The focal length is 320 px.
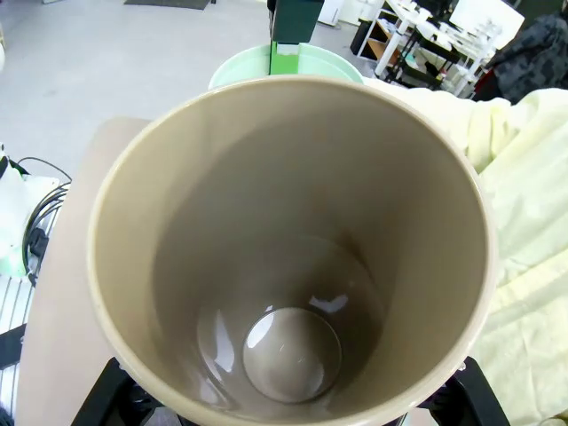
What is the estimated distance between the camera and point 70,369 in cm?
31.1

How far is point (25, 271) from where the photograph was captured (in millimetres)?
464

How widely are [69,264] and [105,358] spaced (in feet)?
0.480

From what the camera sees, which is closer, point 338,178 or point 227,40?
point 338,178

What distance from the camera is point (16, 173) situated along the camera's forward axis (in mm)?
460

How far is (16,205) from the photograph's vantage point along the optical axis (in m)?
0.444

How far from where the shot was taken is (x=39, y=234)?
48.8 cm

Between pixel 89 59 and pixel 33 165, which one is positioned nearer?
pixel 33 165

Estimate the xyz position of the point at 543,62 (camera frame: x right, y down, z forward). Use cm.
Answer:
(138.5, -85.3, 118.7)

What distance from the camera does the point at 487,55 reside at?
2269 millimetres

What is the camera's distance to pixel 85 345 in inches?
13.16

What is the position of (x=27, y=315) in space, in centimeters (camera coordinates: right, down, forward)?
(-48.1, 17.6, 43.5)

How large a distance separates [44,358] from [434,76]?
2799 millimetres

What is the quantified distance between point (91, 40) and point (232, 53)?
1216 millimetres

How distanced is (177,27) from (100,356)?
282.1 cm

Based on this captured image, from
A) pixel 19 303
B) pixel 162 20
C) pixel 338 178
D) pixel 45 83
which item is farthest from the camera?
pixel 162 20

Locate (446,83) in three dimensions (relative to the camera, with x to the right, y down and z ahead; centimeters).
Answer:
(151.5, -129.7, 262.2)

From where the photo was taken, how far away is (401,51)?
7.314 ft

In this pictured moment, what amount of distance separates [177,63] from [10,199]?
1.971m

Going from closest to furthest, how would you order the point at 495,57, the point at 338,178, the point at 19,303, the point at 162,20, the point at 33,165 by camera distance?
the point at 338,178
the point at 19,303
the point at 33,165
the point at 495,57
the point at 162,20

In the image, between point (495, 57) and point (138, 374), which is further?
point (495, 57)

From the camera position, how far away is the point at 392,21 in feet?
8.249

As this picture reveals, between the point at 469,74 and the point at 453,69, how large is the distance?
0.164 metres
